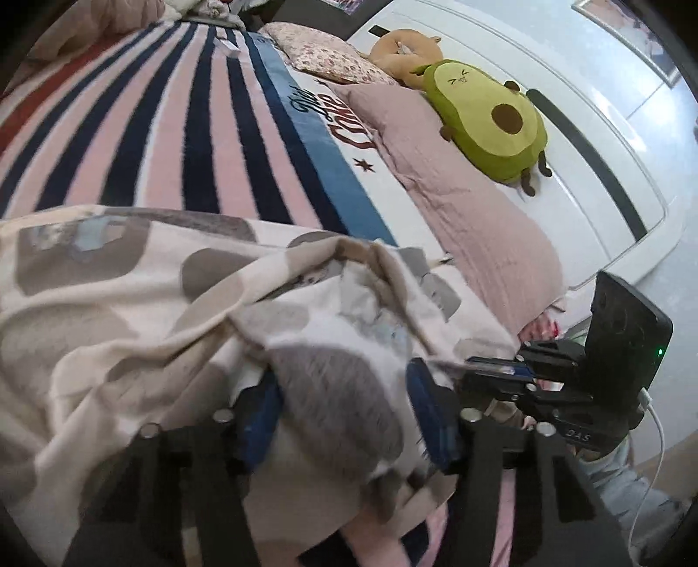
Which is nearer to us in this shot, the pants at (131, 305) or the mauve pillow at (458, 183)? The pants is closer.
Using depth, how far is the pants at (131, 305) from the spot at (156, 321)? My estimate is 1.9 centimeters.
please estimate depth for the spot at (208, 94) The spot at (208, 94) sits about 26.7 centimeters away.
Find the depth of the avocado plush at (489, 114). 45.3 centimeters from the camera.
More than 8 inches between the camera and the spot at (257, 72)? yep
